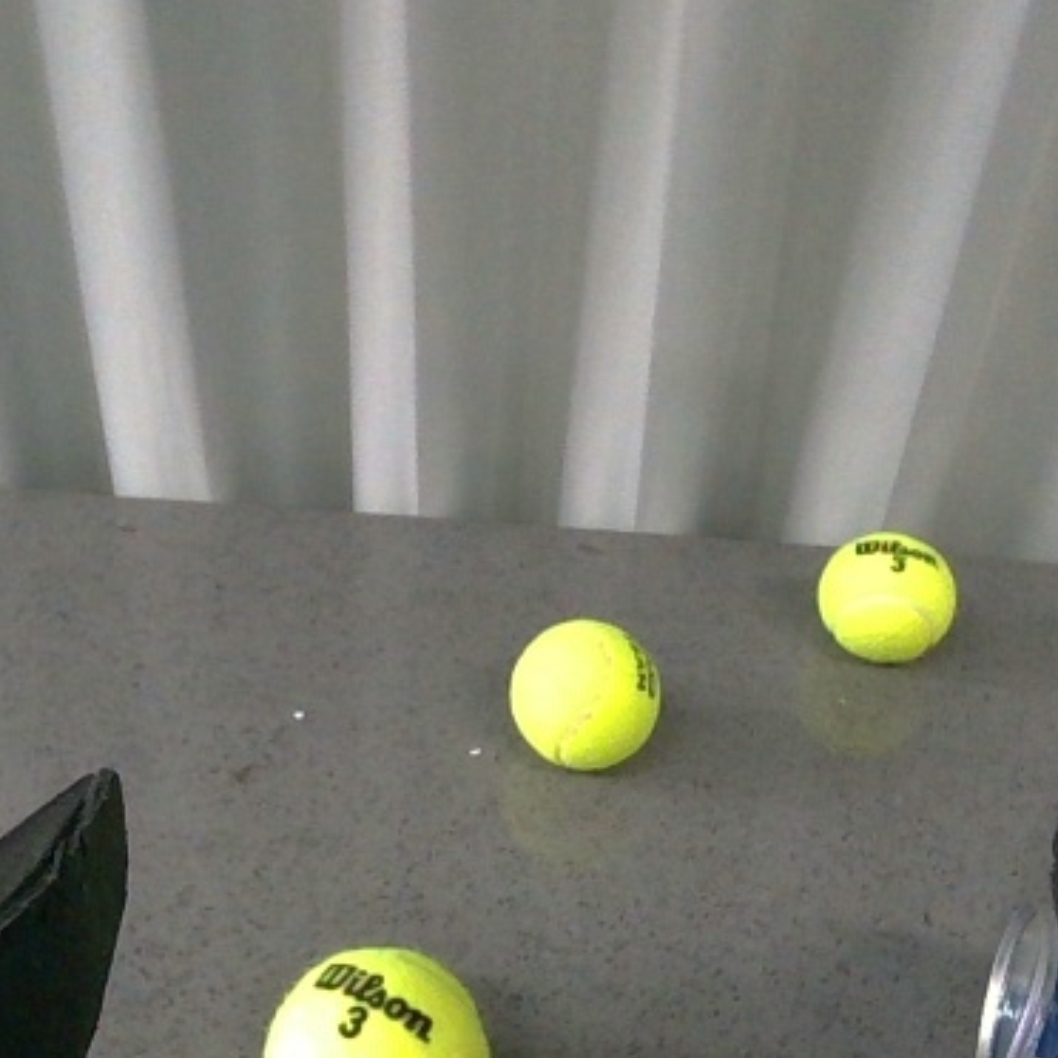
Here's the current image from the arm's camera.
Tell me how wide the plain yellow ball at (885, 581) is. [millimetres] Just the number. 70
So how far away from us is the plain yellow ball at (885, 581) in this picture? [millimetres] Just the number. 581
